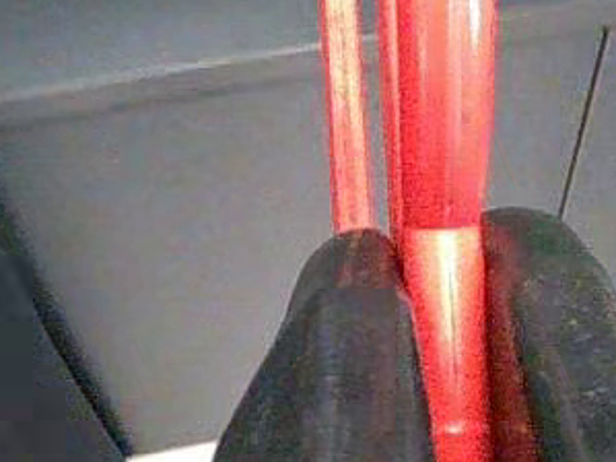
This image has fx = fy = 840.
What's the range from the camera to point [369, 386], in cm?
6.3 cm.
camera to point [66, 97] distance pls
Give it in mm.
378 mm.
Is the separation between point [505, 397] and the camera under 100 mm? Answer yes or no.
Yes.
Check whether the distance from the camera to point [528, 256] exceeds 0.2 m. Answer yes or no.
No.
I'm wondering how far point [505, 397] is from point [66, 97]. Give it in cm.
34.0 cm.
